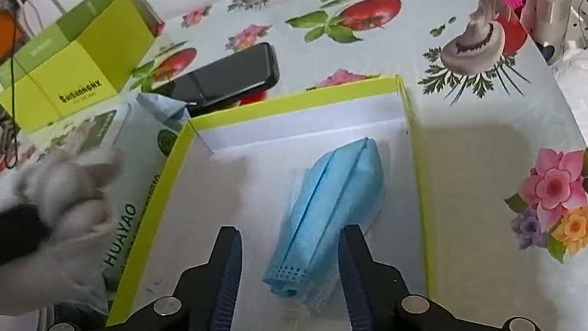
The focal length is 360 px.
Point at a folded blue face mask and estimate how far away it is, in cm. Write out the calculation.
Position in the image: (329, 202)
Opposite edges: (291, 299), (368, 137)
Size in the image = sqrt((368 - 291)^2 + (299 - 137)^2) = 179 px
Actual size ≈ 8.2 cm
Depth = focal length * actual size / size in the image = 360 * 8.2 / 179 = 16.5 cm
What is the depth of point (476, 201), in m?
0.16
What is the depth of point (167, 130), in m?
0.26
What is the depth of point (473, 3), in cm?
23.5
